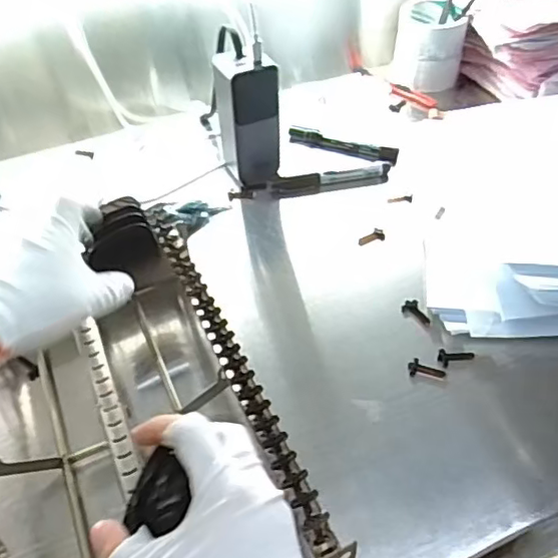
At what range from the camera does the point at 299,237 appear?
714 millimetres

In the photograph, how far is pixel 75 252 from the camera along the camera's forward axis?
36.0cm

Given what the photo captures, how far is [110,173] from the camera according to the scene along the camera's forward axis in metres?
0.72

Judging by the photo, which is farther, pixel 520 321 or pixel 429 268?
pixel 429 268

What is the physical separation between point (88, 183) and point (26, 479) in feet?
1.22

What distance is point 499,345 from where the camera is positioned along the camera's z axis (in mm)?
490

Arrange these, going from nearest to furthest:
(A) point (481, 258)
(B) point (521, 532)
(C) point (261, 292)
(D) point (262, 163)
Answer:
(B) point (521, 532)
(A) point (481, 258)
(D) point (262, 163)
(C) point (261, 292)

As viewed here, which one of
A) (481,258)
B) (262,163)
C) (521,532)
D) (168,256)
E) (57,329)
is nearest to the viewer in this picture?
(57,329)

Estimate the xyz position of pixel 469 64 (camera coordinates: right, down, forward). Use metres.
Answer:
(0.262, -0.295, 0.800)

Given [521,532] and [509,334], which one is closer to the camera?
[521,532]

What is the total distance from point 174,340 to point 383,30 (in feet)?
1.90

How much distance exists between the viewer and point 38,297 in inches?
12.79

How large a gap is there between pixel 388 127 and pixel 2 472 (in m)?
0.56

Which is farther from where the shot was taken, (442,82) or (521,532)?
(442,82)

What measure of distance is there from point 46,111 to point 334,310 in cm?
53.3

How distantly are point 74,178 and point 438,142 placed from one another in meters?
0.44

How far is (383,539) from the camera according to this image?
39.1cm

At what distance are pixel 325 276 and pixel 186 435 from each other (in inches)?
16.66

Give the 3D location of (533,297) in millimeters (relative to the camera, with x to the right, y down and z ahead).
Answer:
(208, 15, 475)

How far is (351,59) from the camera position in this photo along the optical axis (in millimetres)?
856

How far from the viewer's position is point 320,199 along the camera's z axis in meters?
0.68

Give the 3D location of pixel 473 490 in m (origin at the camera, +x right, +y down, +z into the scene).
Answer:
(0.138, 0.150, 0.416)

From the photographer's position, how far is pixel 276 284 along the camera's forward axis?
73.9 centimetres
